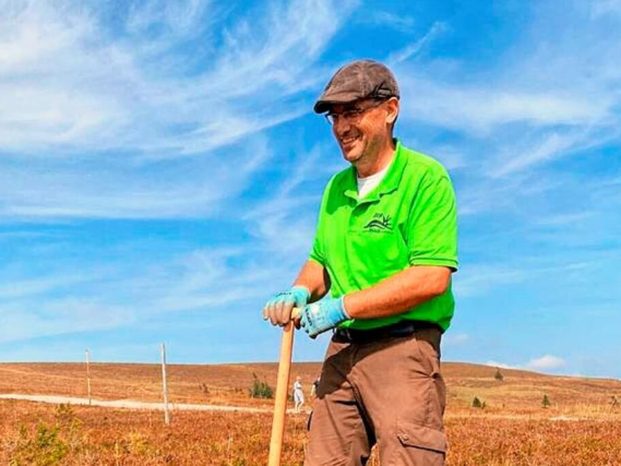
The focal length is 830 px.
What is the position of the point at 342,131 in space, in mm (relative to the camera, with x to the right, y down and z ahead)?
(145, -464, 3799)

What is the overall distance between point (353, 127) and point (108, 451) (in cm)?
880

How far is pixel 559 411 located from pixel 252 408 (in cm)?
1248

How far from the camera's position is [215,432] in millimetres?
15226

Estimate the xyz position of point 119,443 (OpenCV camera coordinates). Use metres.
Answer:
(-2.87, 3.17, 12.49)

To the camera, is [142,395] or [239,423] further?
[142,395]

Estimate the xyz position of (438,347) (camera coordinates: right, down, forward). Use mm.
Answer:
(578, 519, 3762)

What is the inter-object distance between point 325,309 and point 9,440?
9.01 m

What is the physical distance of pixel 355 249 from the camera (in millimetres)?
3803

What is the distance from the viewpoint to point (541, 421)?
69.3 ft

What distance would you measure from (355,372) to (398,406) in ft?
0.93

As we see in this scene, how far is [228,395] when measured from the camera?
48997mm

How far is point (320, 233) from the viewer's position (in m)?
4.14

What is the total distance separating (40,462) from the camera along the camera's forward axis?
920 cm

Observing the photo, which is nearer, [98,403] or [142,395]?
[98,403]

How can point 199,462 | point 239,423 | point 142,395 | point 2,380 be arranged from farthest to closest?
point 2,380, point 142,395, point 239,423, point 199,462

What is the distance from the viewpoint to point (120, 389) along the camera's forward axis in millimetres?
58211

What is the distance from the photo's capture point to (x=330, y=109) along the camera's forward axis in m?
3.84

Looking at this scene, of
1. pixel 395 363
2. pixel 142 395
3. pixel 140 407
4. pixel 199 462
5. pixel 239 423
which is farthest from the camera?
pixel 142 395

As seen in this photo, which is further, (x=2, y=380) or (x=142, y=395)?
(x=2, y=380)

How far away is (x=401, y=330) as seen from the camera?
366 centimetres

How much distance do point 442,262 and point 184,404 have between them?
35870 millimetres

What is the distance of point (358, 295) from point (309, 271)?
0.71 meters
